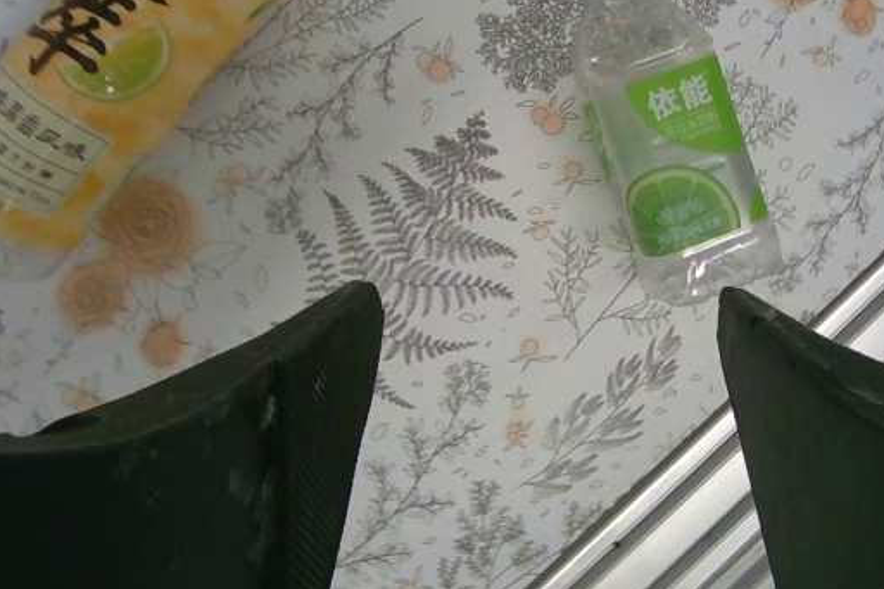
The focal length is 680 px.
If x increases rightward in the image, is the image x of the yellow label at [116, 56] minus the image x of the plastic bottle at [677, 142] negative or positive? negative
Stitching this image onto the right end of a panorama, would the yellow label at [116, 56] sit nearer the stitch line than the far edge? yes
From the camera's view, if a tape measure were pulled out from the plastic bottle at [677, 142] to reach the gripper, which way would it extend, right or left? left
